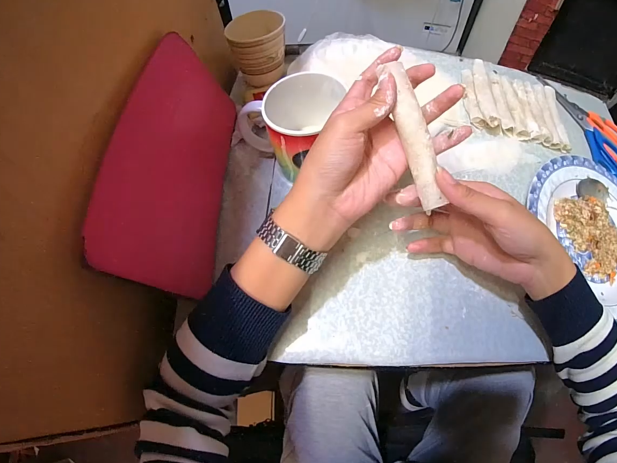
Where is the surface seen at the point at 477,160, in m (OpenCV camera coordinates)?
(0.195, -0.089, 0.347)

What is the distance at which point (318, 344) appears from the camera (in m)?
0.289

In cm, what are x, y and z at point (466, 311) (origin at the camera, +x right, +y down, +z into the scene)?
(15.2, 7.6, 28.6)

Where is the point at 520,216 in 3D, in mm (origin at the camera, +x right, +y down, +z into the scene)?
(153, -15, 206)

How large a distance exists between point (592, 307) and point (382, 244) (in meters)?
0.218

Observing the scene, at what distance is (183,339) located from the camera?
24.2cm

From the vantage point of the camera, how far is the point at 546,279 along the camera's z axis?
217 millimetres

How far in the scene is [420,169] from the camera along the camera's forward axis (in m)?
0.230

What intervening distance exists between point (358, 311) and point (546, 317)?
0.588ft

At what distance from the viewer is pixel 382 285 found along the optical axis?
306 millimetres

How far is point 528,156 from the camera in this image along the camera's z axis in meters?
0.347

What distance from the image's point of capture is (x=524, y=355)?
25.9 cm

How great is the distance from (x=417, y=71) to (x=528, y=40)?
933 millimetres

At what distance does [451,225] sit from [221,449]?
0.890 feet

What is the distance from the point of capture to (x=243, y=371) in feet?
0.832

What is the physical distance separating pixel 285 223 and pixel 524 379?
1.111 feet

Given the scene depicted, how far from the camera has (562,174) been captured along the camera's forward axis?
0.309 metres

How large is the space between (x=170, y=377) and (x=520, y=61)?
1.189 metres
